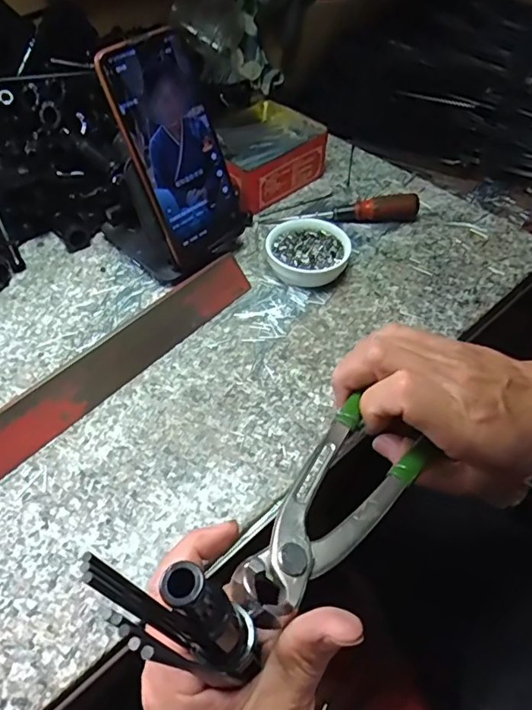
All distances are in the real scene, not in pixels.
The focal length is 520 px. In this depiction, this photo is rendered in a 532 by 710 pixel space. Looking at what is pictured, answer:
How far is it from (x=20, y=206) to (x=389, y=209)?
0.351 metres

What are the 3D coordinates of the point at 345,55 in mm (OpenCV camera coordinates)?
(99, -374, 658)

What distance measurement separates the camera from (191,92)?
0.409m

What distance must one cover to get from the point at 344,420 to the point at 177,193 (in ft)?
0.847

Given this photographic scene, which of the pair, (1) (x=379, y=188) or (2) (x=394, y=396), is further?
(1) (x=379, y=188)

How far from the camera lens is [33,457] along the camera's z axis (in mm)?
345

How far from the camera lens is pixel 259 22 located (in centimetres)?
73.3

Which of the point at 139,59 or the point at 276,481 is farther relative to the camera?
the point at 139,59

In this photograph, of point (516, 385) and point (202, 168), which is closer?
point (516, 385)

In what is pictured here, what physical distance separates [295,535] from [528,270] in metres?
0.382

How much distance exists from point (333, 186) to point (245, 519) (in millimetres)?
386

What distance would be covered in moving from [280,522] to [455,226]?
1.332 ft

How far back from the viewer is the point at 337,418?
10.57 inches

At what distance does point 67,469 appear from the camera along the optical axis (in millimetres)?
340

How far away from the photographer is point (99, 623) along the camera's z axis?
27.9 centimetres

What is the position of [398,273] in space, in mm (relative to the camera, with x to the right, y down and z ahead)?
(120, -73, 476)

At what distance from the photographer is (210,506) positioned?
325 millimetres

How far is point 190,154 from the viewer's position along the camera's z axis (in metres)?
0.426

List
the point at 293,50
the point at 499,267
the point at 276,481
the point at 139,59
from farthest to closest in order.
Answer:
the point at 293,50, the point at 499,267, the point at 139,59, the point at 276,481

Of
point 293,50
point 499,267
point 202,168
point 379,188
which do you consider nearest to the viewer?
point 202,168

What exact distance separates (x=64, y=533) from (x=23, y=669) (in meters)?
0.074

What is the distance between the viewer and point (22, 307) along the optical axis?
440 millimetres

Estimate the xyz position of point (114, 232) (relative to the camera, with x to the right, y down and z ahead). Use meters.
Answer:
(-0.146, -0.117, 0.494)
